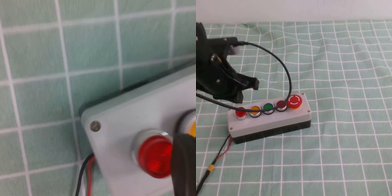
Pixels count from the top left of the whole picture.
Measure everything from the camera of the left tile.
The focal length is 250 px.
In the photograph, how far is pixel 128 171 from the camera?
166 mm

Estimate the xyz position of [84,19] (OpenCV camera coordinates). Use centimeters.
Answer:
(-1.1, -6.5, 20.6)

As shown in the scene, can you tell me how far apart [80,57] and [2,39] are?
0.064m

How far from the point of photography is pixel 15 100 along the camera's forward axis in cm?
21.1

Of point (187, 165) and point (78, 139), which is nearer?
point (187, 165)

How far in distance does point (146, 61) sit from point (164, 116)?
73 mm

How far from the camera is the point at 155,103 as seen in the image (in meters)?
0.160

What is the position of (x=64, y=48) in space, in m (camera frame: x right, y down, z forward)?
(-0.028, -0.041, 0.209)

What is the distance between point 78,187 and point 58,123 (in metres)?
0.062

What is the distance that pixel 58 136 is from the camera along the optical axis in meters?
0.220

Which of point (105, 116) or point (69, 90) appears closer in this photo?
point (105, 116)

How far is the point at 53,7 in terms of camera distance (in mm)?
202

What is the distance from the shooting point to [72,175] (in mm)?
226

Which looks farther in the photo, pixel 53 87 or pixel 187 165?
pixel 53 87

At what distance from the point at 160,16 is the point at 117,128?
11.2 cm

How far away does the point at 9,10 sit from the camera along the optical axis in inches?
7.81

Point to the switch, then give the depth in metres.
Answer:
(156,155), 0.144 metres

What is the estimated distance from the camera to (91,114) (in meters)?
0.161
